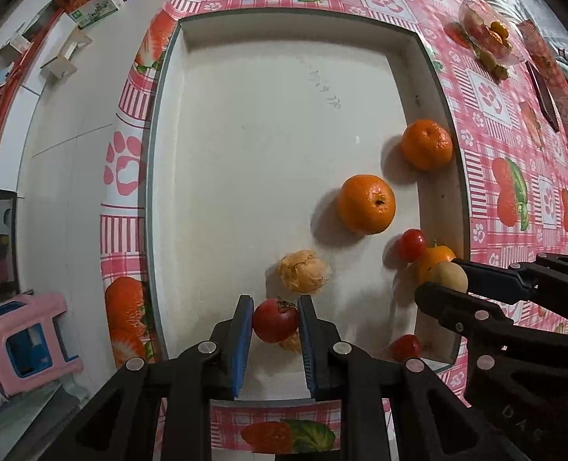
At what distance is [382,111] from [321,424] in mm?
267

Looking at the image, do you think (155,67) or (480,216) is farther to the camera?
(480,216)

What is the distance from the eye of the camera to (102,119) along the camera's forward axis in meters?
0.136

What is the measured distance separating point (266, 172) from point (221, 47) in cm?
12.7

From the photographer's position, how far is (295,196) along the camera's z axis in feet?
0.515

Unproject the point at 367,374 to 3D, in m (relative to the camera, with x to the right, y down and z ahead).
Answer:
(0.027, 0.045, 0.062)

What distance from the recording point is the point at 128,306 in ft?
0.437

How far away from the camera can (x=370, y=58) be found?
0.540 feet

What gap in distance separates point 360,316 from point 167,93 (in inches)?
8.26

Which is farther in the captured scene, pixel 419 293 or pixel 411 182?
pixel 411 182

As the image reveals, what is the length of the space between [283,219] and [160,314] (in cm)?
9.9

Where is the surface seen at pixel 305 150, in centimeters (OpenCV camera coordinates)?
(1.5, -5.5, 15.8)

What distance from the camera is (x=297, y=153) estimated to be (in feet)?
0.518

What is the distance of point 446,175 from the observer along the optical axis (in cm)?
15.0

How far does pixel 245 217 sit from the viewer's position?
155 mm

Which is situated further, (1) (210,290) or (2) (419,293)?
(1) (210,290)

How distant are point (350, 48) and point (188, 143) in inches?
6.48

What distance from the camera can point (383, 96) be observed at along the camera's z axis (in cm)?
16.4

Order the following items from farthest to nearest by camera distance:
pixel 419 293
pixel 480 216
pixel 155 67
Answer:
pixel 480 216 > pixel 155 67 > pixel 419 293

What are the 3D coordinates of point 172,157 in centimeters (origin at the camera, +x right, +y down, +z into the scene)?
(-7.8, -5.2, 15.0)

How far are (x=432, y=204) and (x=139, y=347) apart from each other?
0.250 m

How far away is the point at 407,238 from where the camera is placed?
14.8cm

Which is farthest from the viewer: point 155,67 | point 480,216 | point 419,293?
point 480,216
